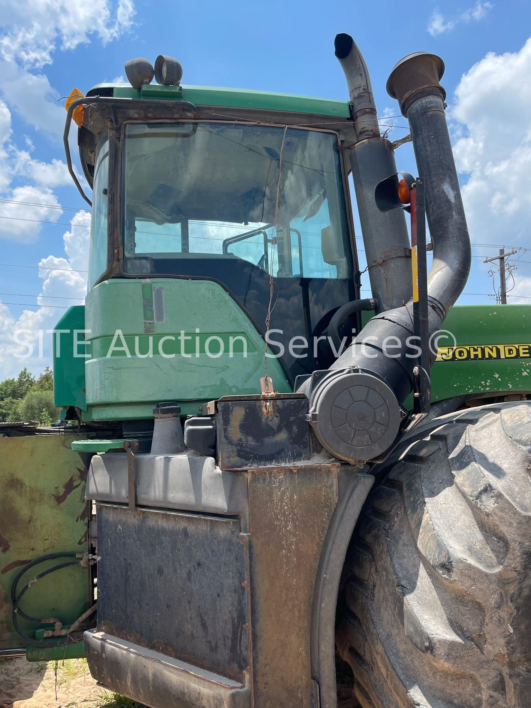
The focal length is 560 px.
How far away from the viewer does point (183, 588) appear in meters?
2.05

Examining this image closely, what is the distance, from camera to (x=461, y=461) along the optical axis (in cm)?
184

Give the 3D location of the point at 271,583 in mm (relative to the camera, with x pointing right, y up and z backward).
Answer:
(20, -754, -1822)

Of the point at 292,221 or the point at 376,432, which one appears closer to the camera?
the point at 376,432

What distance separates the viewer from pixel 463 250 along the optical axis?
2.52 metres

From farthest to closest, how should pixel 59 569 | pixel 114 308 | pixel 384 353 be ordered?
pixel 59 569
pixel 114 308
pixel 384 353

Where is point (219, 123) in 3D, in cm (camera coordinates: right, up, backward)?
(-22, 111, -269)

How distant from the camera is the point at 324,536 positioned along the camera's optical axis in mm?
1866

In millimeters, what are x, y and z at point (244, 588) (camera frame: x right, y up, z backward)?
(-69, -768, -1815)

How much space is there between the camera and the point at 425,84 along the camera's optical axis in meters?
2.71

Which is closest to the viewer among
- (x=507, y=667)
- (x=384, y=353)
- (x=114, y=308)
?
(x=507, y=667)

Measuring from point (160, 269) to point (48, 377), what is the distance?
4445 cm

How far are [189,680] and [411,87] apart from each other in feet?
9.02

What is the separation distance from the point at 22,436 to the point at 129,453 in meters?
1.07

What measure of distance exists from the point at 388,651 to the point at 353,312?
4.93ft

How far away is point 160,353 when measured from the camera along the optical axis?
2442 mm

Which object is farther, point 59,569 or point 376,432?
point 59,569

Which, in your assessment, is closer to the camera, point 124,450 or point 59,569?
point 124,450

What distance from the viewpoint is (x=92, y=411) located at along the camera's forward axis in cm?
271

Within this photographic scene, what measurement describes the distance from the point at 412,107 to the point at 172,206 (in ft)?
4.18

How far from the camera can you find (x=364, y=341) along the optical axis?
7.03 feet

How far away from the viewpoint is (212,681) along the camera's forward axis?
1.86 meters

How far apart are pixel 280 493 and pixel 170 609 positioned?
27.2 inches
